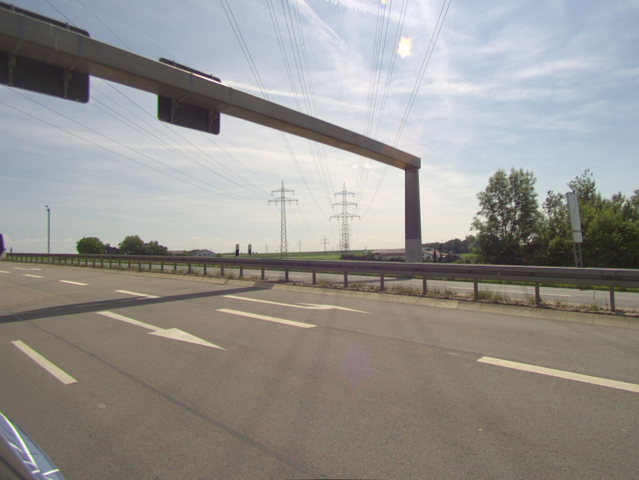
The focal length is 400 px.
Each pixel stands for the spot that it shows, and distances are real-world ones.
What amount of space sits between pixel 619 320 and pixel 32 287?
1824cm

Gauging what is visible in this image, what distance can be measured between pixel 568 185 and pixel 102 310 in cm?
4265

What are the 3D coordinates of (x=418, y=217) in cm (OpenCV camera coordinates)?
(556, -121, 2199)

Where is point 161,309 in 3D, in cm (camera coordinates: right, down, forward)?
(-364, 156, 937)

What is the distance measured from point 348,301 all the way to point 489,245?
30822 mm

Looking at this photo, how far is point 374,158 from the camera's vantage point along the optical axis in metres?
20.3

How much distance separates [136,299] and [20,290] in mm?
6457

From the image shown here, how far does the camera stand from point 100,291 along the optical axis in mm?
13370

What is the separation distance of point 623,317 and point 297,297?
7289 millimetres

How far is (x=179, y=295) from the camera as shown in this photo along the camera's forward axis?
38.7 feet

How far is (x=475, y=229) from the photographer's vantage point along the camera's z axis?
38811 millimetres

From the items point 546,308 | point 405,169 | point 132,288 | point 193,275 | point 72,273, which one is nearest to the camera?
point 546,308

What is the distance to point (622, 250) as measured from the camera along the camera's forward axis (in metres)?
29.2

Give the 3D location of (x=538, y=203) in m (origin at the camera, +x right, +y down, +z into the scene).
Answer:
(20.62, -3.32, 36.64)

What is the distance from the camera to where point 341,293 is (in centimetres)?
1089

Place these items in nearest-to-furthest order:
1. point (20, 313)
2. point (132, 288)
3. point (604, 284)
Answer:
point (604, 284)
point (20, 313)
point (132, 288)

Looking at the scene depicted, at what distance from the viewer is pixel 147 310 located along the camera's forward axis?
365 inches

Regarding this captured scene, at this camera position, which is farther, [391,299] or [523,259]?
[523,259]

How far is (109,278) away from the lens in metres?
19.2

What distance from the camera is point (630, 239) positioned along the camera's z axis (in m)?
29.3

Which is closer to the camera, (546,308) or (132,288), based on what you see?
(546,308)

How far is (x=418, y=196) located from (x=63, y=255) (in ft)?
89.3

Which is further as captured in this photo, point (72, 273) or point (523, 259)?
point (523, 259)
